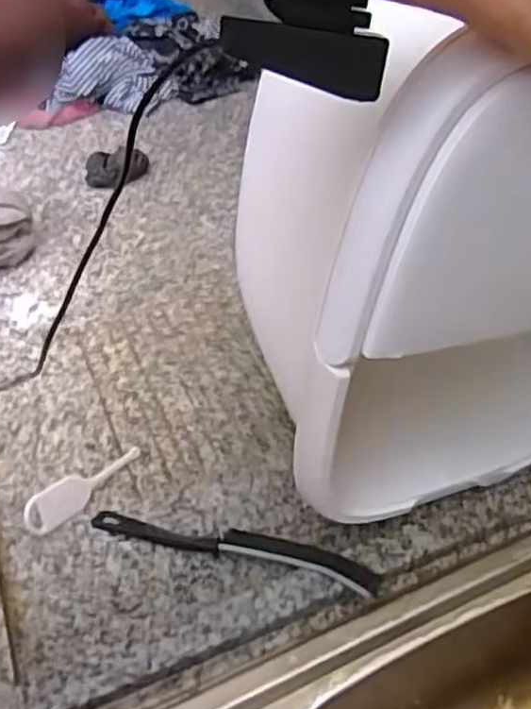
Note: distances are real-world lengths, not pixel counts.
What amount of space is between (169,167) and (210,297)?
0.272m

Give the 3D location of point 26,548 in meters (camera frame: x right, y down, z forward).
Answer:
(-0.179, 0.145, 0.580)

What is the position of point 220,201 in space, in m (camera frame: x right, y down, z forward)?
(-0.055, -0.192, 0.902)

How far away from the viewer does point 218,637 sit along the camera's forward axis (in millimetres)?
514

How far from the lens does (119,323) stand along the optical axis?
0.751 m

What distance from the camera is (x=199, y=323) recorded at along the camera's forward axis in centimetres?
74.9

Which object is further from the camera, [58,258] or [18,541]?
[58,258]

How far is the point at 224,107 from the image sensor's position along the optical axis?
108.8cm

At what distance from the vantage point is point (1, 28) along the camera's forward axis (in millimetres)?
1031

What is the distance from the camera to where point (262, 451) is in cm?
63.7

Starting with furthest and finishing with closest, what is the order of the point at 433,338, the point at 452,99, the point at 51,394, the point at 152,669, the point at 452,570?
the point at 51,394 > the point at 452,570 > the point at 152,669 > the point at 433,338 > the point at 452,99

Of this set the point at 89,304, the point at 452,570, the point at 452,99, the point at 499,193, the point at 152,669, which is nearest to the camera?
the point at 452,99

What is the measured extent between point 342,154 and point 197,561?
32.3cm

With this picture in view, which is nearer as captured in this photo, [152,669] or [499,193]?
[499,193]

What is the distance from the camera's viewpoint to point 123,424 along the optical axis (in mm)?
663

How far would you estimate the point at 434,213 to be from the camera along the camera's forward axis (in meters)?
0.367

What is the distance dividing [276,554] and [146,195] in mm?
519

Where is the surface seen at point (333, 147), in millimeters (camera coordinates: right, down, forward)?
(47, -143, 491)

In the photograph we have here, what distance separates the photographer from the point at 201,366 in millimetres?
709

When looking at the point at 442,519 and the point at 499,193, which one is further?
the point at 442,519

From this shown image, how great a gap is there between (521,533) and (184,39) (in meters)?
0.877

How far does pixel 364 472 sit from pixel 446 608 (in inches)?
4.69

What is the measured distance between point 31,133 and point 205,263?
0.381 metres
